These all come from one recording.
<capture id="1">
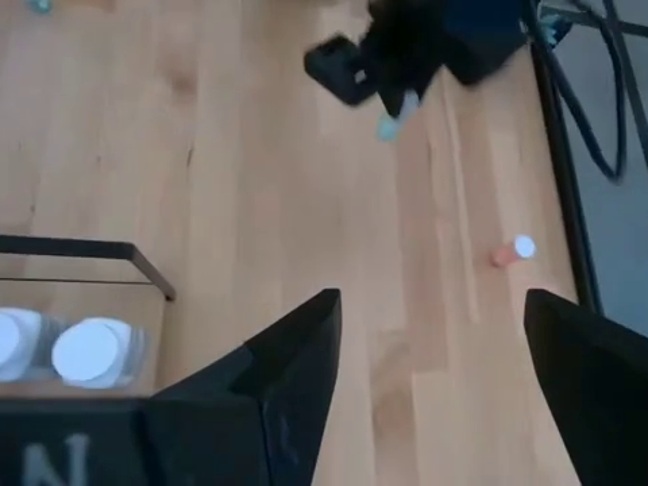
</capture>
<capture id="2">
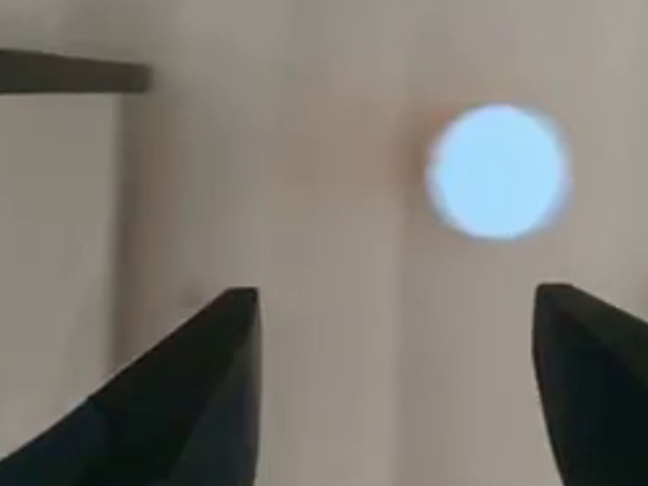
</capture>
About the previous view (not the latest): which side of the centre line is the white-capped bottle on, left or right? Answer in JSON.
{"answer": "left"}

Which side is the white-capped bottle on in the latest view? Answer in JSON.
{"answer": "right"}

